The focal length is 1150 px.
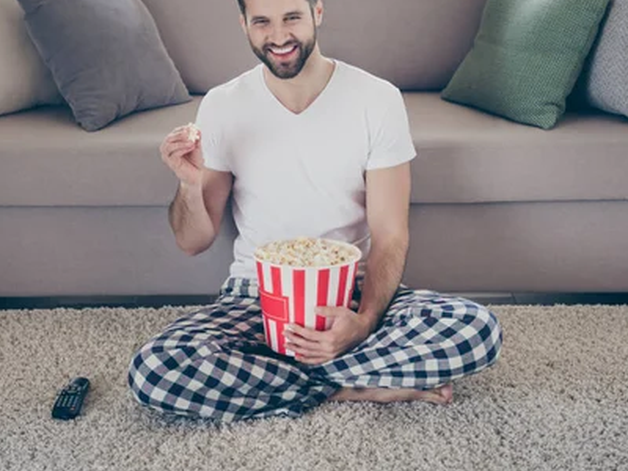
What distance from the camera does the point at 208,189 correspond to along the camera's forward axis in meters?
2.31

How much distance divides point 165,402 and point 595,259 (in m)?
1.15

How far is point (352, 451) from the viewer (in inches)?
80.8

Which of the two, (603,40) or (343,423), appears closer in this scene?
(343,423)

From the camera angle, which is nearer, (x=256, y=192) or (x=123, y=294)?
(x=256, y=192)

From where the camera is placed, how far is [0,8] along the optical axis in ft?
9.12

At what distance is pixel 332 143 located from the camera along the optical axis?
87.6 inches

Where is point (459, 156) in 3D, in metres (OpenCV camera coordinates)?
(0.33, -0.18, 2.63)

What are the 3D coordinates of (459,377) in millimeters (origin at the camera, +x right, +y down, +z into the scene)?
(270, 264, 2159)

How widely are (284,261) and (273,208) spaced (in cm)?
29

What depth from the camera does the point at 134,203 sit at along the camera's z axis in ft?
8.68

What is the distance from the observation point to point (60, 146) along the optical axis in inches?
103

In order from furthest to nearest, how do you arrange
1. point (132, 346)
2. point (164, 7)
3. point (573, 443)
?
point (164, 7) > point (132, 346) > point (573, 443)

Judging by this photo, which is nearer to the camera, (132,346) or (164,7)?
(132,346)

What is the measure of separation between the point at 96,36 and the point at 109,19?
63 mm

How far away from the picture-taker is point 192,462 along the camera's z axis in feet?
6.62

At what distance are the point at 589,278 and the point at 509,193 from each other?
0.98ft

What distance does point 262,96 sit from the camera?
226cm

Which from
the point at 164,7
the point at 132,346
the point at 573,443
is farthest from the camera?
the point at 164,7

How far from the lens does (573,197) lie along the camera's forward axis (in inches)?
105

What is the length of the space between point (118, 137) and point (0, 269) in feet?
1.40

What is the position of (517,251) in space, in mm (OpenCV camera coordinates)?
(478, 39, 2723)

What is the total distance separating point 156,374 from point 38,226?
746 mm
